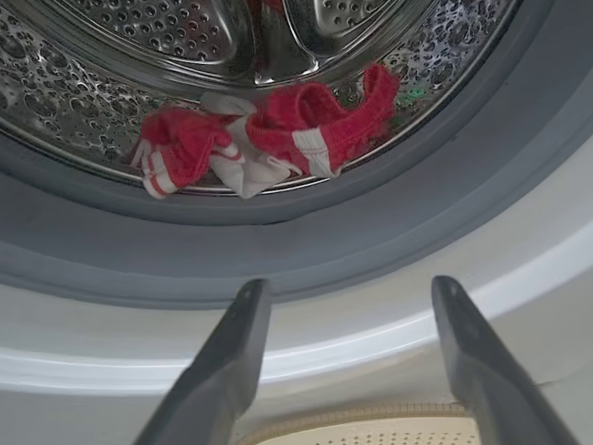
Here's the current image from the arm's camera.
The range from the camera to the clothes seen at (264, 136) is 0.252 m.
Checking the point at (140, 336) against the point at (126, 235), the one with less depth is the point at (126, 235).
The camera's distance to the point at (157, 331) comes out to 0.250 m.
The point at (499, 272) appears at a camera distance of 0.243 m.
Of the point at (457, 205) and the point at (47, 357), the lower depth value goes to the point at (457, 205).
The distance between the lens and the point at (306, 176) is 0.255 m.
